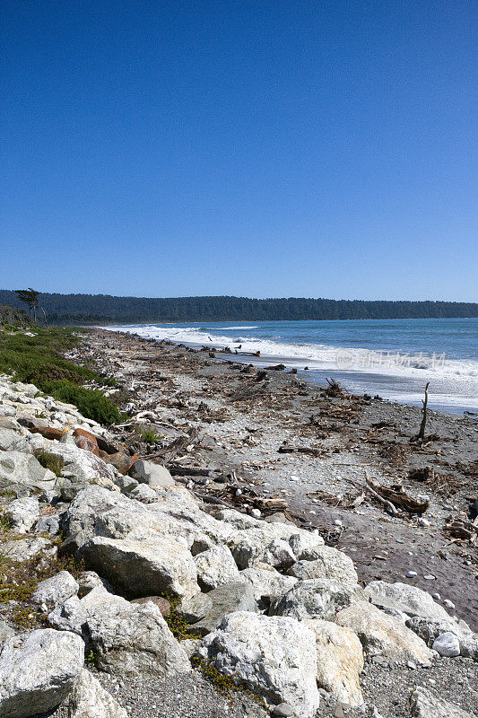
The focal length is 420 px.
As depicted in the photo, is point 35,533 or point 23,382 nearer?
point 35,533

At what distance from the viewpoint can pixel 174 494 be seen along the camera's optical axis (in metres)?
5.34

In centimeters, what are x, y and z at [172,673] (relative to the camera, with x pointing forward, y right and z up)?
(248, -39, -185)

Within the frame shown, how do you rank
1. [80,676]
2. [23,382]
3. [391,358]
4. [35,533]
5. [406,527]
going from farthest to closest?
[391,358] → [23,382] → [406,527] → [35,533] → [80,676]

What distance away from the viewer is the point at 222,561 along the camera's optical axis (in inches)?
141

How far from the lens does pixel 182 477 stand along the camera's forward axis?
7.52 m

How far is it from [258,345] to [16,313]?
43.9 m

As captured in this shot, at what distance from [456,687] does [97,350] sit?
119 feet

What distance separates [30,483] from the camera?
4.28 meters

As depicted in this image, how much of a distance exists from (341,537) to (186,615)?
3.73 m

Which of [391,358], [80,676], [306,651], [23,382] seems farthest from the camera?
[391,358]

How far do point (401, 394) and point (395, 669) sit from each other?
16553 millimetres

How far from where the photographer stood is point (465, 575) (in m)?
5.32

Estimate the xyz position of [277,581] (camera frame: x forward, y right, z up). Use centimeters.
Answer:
(360, 33, -190)

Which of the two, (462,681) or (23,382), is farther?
(23,382)

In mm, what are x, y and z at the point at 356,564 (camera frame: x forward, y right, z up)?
(5355, 1494, -2606)

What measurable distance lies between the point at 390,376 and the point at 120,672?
2321cm

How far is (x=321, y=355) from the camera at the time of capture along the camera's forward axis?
1405 inches

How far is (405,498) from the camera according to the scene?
7234mm

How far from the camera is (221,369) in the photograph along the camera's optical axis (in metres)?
26.1

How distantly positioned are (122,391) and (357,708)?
13.2 m

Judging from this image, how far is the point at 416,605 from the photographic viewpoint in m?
3.97

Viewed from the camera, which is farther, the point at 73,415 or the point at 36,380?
the point at 36,380
